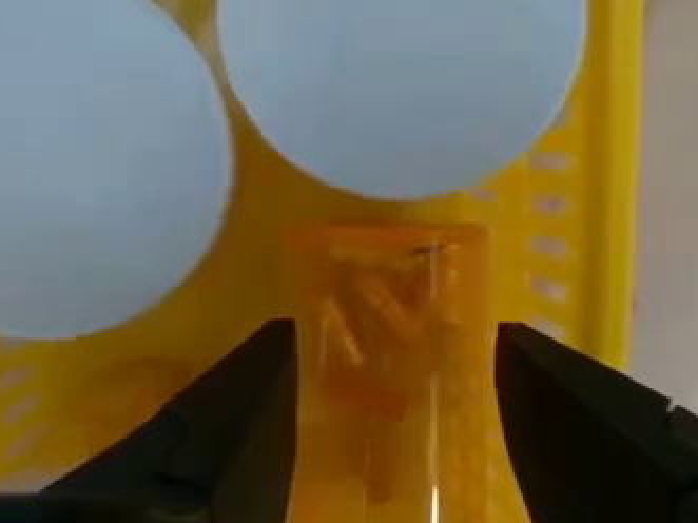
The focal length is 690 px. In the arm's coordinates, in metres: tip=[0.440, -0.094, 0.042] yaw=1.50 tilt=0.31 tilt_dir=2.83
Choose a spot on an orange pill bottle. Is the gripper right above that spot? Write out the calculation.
Orange pill bottle: at (391, 401)
Where the gripper would land: (407, 347)
Gap right in the image ≈ -0.002 m
Gap up in the image ≈ -0.008 m
Image right, in the arm's axes = (cos(yaw), sin(yaw)) = (cos(1.50), sin(1.50)) = (0.071, 0.997)
Image up, in the arm's axes = (-sin(yaw), cos(yaw)) = (-0.997, 0.071)
Move = gap right · image right + gap up · image up = -0.002 · (0.071, 0.997) + (-0.008) · (-0.997, 0.071) = (0.008, -0.003) m
Goal = tip + move = (0.440, -0.094) + (0.008, -0.003) = (0.448, -0.097) m
Length of the move = √(0.008² + (-0.003)²) = 0.009 m
Lined up (within 0.02 m)? 0.009 < 0.02, so yes
